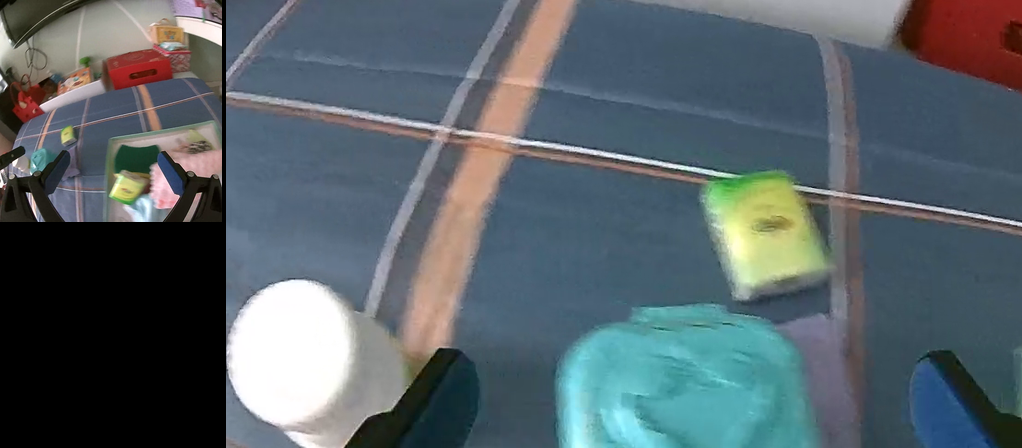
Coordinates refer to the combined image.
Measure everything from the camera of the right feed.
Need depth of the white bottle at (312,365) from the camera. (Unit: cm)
Roughly 14.3 cm
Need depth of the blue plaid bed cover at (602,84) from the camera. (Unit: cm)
Roughly 35.2 cm
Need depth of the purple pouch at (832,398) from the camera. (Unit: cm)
Roughly 25.7 cm
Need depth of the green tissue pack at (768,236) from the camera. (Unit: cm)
Roughly 28.2 cm
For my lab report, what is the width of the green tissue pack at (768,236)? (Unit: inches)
Roughly 2.1 in
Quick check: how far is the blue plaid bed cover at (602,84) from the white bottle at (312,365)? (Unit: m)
Roughly 0.252 m
